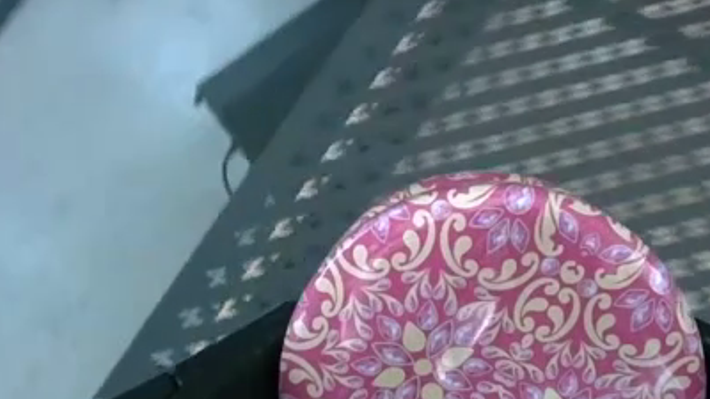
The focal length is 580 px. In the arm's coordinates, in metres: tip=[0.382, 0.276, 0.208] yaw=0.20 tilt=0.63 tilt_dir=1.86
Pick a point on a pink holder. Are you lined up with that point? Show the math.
Pink holder: pixel (492, 355)
Where the gripper would land if lowered vertically: (475, 329)
Error right in the image ≈ 0.002 m
Error up in the image ≈ -0.006 m
Image right, in the arm's axes = (cos(yaw), sin(yaw)) = (cos(0.20), sin(0.20)) = (0.980, 0.199)
Image up, in the arm's axes = (-sin(yaw), cos(yaw)) = (-0.199, 0.980)
Move = error right × image right + error up × image up = 0.002 × (0.980, 0.199) + (-0.006) × (-0.199, 0.980) = (0.003, -0.005) m
Target = tip + move = (0.382, 0.276) + (0.003, -0.005) = (0.385, 0.271) m
Length of the move = √(0.003² + (-0.005)²) = 0.006 m
Lined up (within 0.02 m)? 0.006 < 0.02, so yes
